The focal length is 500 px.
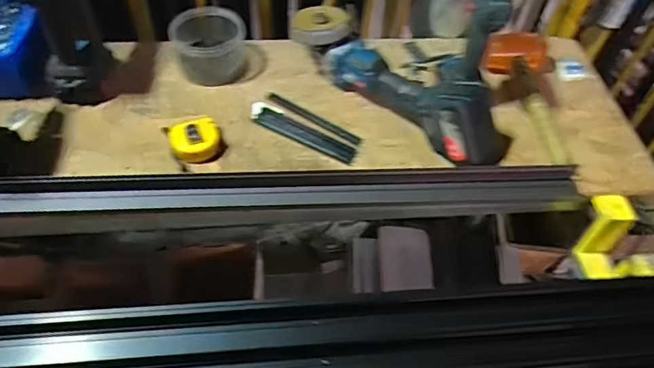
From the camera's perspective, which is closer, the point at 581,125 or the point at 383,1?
the point at 581,125

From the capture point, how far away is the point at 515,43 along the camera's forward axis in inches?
35.33

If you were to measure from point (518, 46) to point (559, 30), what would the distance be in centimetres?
42.2

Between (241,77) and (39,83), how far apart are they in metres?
0.328

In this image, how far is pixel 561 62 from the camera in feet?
3.048

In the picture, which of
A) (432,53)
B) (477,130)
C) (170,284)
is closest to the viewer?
(477,130)

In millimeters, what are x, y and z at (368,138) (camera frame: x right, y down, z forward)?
(64, -72, 788)

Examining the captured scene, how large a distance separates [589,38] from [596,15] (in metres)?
0.056

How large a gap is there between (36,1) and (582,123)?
812 millimetres

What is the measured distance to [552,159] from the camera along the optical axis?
764 millimetres

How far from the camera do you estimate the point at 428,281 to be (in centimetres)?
109.8

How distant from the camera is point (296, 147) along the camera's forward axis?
0.764m

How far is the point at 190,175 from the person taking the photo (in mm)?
717

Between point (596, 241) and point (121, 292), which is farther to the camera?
point (121, 292)

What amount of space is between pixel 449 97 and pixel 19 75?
2.147ft

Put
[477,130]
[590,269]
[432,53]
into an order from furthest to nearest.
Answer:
[432,53], [590,269], [477,130]

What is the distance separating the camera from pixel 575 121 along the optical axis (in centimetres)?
80.8

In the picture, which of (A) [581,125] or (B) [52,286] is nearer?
(A) [581,125]

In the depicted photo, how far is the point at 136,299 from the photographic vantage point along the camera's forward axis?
3.901ft

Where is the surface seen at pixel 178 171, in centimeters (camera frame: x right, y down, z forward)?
(-20.8, -1.8, 70.8)

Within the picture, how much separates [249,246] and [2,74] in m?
0.569

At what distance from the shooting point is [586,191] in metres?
0.755

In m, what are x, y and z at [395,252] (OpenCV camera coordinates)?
(0.146, 0.145, 1.071)
